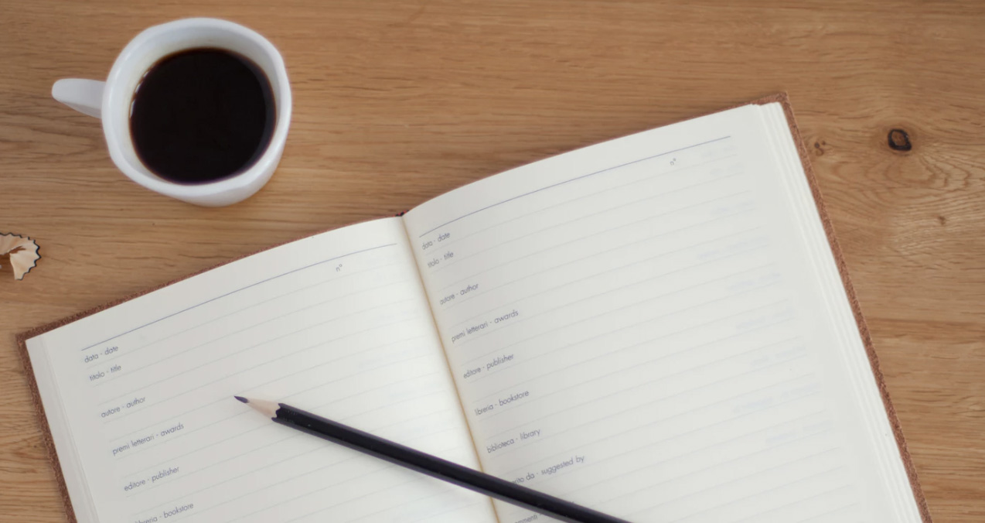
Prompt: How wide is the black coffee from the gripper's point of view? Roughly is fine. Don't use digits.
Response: Two inches

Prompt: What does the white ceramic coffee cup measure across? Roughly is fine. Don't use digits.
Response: Two inches

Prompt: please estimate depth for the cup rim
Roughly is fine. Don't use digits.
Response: Twelve inches

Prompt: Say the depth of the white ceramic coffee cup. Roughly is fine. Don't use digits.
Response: Twelve inches

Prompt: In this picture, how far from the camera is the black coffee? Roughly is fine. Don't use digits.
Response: Twelve inches

